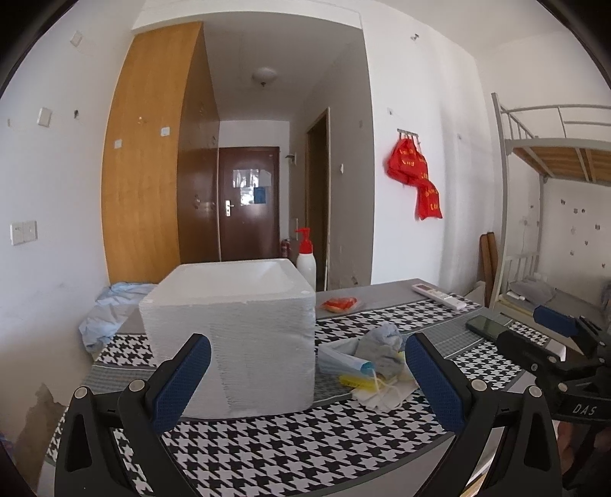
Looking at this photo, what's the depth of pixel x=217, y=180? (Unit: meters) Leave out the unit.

3.50

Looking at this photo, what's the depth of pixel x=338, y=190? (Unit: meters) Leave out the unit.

2.02

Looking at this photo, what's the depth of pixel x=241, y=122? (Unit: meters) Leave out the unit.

3.36

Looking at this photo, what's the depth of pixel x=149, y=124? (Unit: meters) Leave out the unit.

1.04

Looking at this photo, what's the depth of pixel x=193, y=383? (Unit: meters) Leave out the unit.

0.08

